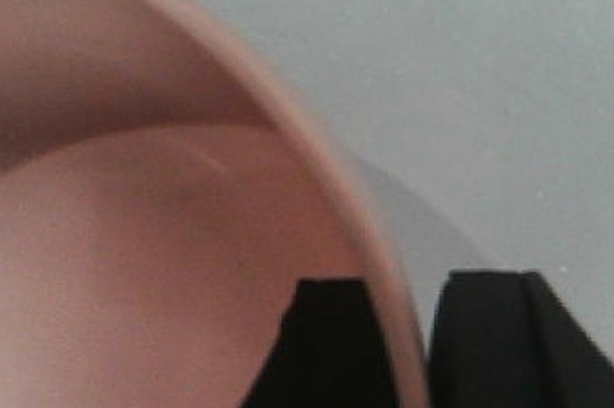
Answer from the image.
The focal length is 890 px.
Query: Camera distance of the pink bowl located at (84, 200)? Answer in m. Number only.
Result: 0.156
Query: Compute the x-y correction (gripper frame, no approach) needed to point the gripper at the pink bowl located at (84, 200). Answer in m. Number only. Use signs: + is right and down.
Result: (-0.058, 0.000)
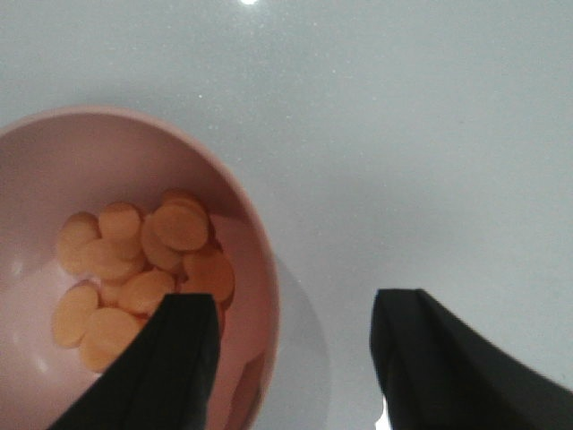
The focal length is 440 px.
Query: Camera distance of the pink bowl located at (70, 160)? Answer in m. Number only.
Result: 0.172
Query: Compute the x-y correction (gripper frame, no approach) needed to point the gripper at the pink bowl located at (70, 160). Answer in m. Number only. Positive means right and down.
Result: (-0.086, -0.026)
